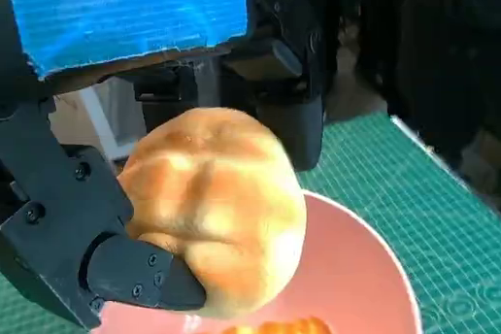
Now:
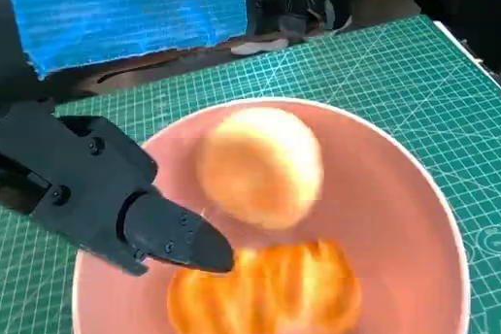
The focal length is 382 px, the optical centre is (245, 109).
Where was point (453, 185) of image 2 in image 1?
[417, 258]
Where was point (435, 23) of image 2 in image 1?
[392, 118]
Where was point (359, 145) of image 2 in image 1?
[330, 220]
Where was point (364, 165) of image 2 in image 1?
[335, 238]
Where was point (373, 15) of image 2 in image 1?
[345, 110]
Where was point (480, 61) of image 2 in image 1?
[430, 150]
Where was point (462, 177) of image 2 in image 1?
[423, 250]
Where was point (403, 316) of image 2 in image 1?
out of view
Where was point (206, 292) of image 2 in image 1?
out of view
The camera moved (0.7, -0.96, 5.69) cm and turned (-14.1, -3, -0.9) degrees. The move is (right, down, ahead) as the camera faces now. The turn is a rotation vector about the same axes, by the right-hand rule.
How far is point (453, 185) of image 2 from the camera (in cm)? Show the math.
In image 1: (417, 258)
Lens distortion: small
With the camera's turn undone = (417, 258) rotated by (14.1, 3, 0.9) degrees = (428, 162)
Parallax in x = 428 - 453 = -25 px
Pixels from centre = 428 - 245 = 183 px
Depth = (focal length * move right - pixels from centre * move ahead) / parallax = (382 * 0.7 - 183 * 5.69) / (-25) = (267.4 - 1041.27) / (-25) = -773.87 / (-25) = 31.0 cm
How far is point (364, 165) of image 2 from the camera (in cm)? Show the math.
In image 1: (335, 238)
Lens distortion: small
With the camera's turn undone = (335, 238) rotated by (14.1, 3, 0.9) degrees = (350, 142)
Parallax in y = 142 - 165 = -23 px
Pixels from centre = 142 - 109 = 33 px
Depth = (focal length * move down - pixels from centre * move ahead) / parallax = (382 * (-0.96) - 33 * 5.69) / (-23) = (-366.72 - 187.77) / (-23) = -554.49 / (-23) = 24.1 cm
